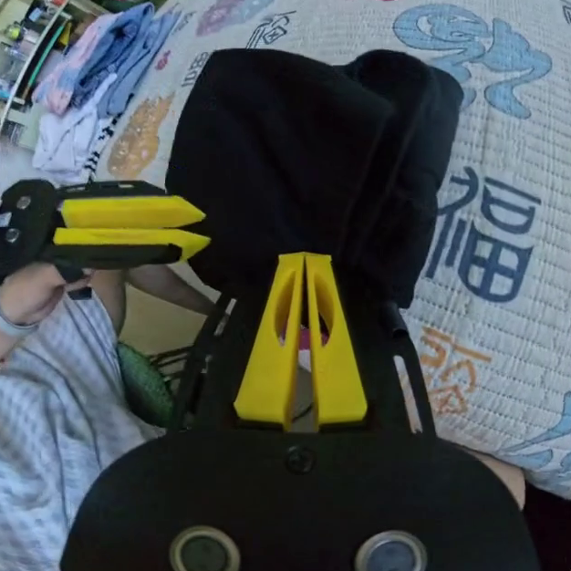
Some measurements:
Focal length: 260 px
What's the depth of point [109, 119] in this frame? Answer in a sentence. I'd say 0.348 m.
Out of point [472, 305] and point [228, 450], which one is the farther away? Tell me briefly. Looks like point [472, 305].
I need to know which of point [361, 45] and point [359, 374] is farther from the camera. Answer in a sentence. Point [361, 45] lies farther out.
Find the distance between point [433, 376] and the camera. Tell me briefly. About 0.126 m.
